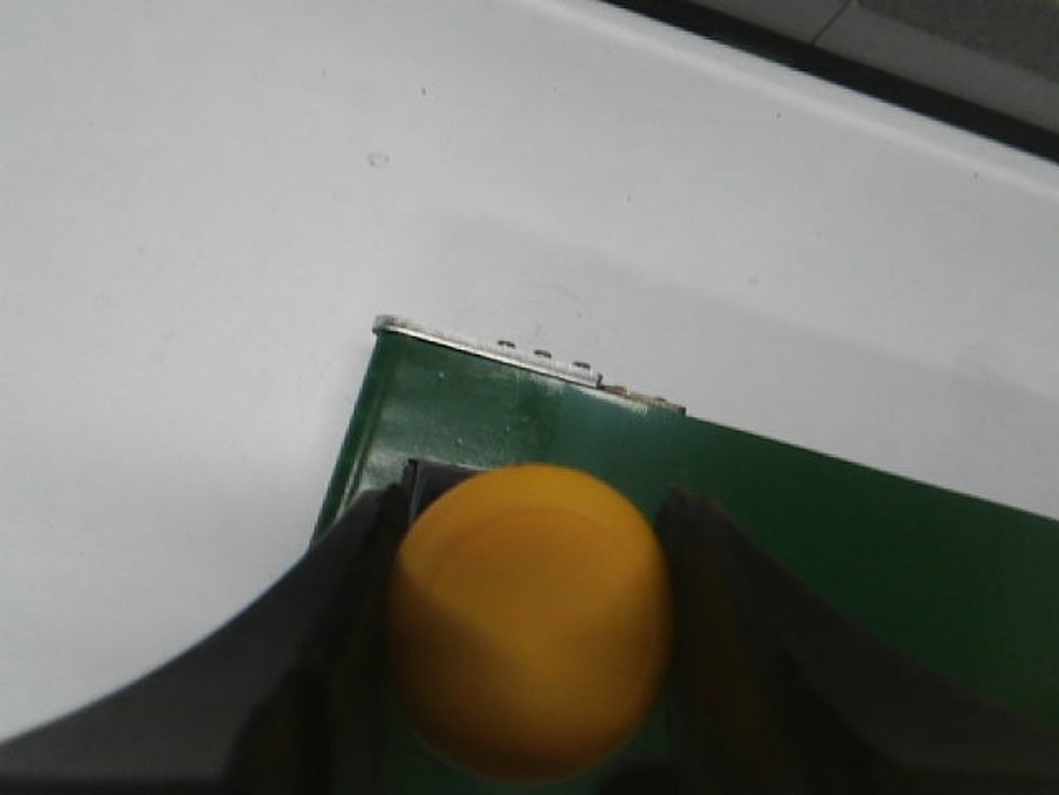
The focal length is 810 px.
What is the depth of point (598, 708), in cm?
10.4
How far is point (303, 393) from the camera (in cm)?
33.0
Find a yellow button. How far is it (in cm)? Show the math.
Pixel: (531, 621)
Endpoints: (389, 628), (671, 617)
Apparent span = sqrt((671 - 389)^2 + (628 - 617)^2) = 282 px
True span ≈ 3.8 cm
Depth = focal length * true span / apparent span = 810 * 3.8 / 282 = 10.9 cm
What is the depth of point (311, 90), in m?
0.359
